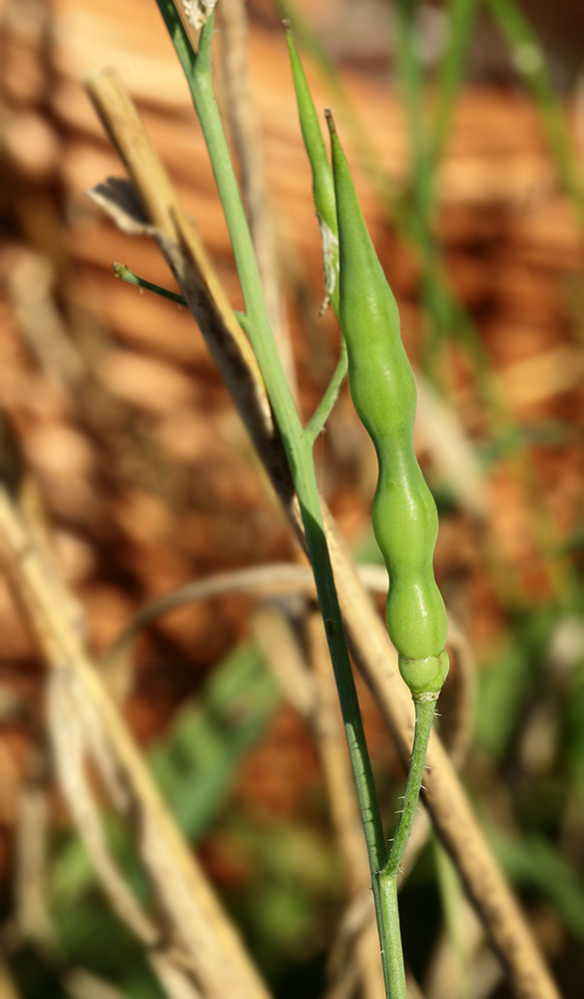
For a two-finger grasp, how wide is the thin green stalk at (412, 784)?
about 0.1 cm
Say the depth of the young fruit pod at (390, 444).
about 10.1 cm
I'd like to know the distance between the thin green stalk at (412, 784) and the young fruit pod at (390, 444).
about 2.8 cm
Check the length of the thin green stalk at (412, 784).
about 1.5 cm
